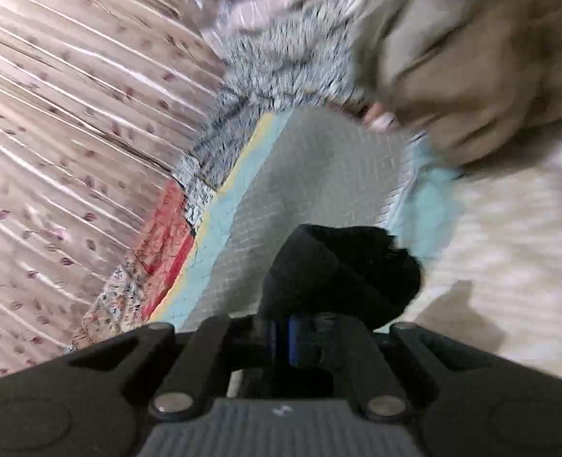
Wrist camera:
Input: is the surface at (x=116, y=179) further away than 1700 millimeters from cam
(Y/N)
Output: N.
Input: For this image, determine the depth of the surface at (x=88, y=295). (in millimetres) Answer in a sentence.
Output: It's roughly 1113 millimeters from the lens.
Input: Estimate how far from the lens the surface at (x=416, y=310) is. (in millimetres) Answer in a sentence.
Output: That's 270 millimeters.
Input: If you measured straight from the surface at (x=88, y=295) to the surface at (x=186, y=288) with a ruler, what would you get in millimetres? Tell me briefly.
Output: ~787 millimeters
